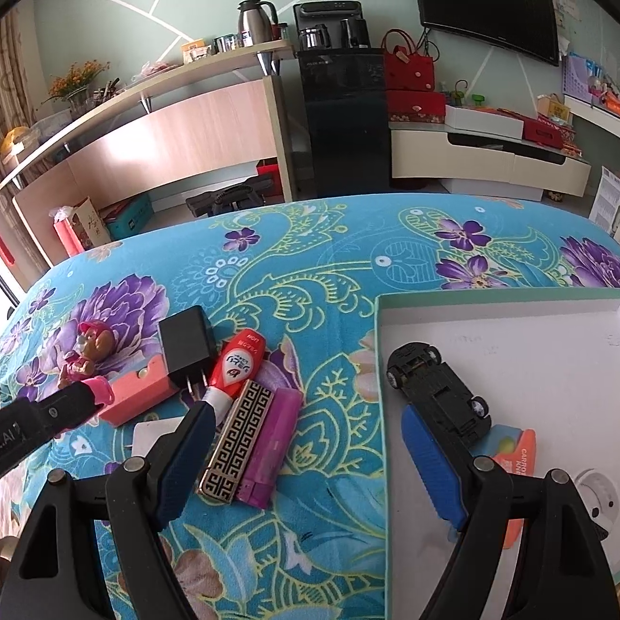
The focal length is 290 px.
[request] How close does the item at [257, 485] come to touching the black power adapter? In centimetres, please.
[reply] 4.8
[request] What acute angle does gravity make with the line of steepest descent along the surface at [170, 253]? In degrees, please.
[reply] 90
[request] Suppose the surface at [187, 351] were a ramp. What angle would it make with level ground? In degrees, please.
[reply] 8
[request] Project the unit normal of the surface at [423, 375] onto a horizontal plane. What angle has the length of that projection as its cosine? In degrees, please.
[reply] 83
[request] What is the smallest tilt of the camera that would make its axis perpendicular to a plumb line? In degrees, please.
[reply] 47
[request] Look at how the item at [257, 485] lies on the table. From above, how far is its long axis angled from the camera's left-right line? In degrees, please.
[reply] 74
